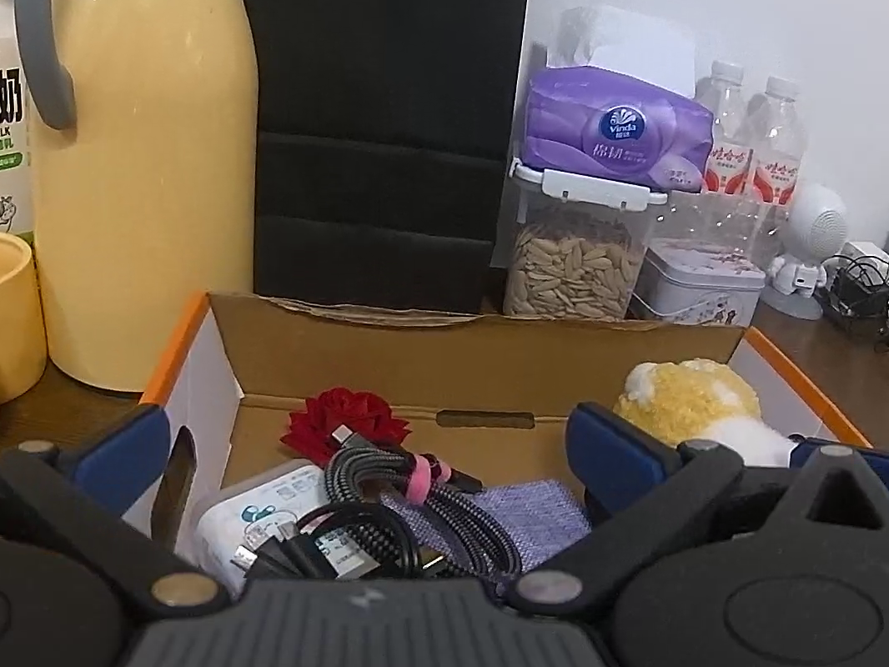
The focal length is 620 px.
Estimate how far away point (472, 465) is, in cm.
31.1
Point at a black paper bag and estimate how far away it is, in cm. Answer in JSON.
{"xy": [383, 82], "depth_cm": 41.9}
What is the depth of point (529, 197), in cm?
42.7
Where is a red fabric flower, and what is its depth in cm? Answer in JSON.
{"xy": [345, 415], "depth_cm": 28.7}
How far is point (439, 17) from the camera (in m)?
0.40
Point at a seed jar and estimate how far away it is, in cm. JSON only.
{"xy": [575, 257], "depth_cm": 43.5}
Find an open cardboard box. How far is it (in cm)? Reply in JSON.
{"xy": [458, 344], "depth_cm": 32.9}
